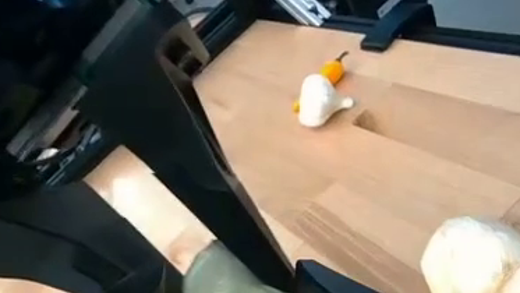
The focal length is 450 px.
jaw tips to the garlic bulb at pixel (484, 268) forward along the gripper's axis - 6 cm.
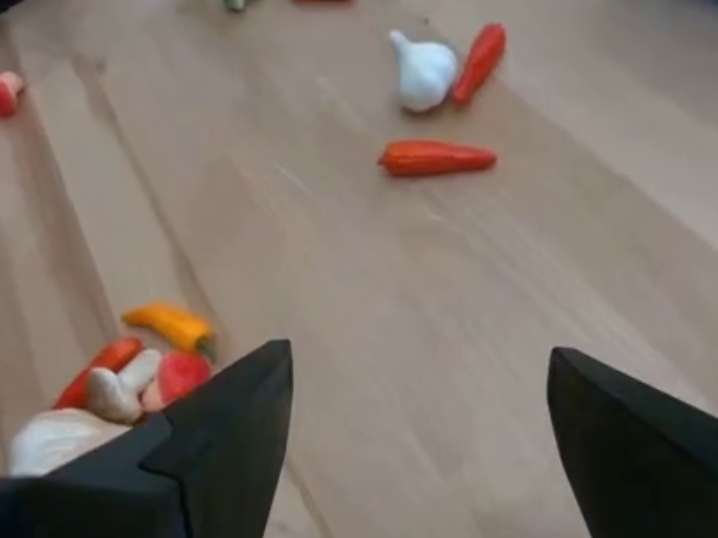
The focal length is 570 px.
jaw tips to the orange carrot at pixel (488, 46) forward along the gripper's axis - 23 cm.
